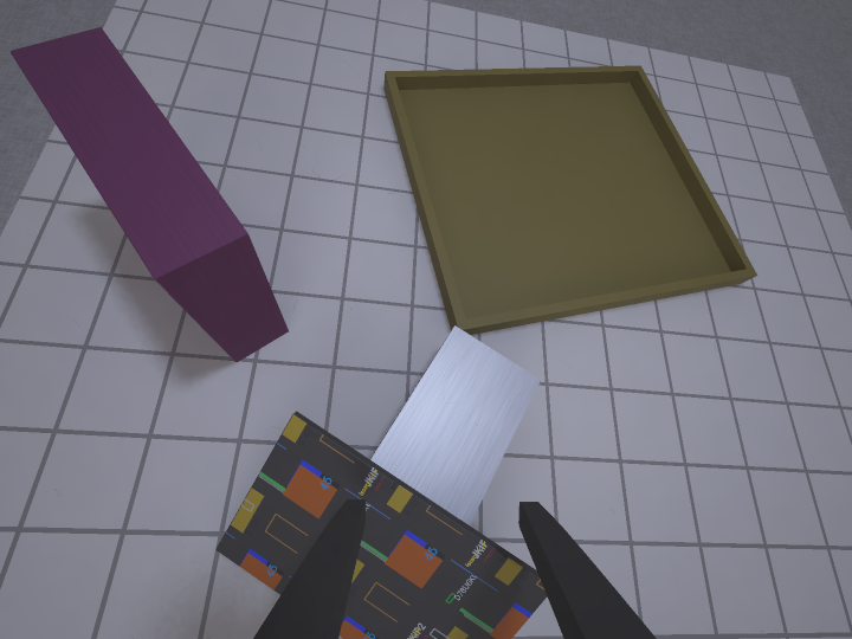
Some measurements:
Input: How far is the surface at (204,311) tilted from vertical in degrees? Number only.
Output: 0
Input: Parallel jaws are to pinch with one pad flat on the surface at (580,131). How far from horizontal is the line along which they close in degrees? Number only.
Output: 90
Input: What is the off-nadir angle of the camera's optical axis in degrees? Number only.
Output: 23
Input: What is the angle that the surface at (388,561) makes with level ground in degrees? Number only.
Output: 35
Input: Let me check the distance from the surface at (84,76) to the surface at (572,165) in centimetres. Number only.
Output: 29.4
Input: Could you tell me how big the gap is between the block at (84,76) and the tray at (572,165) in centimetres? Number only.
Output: 9.5
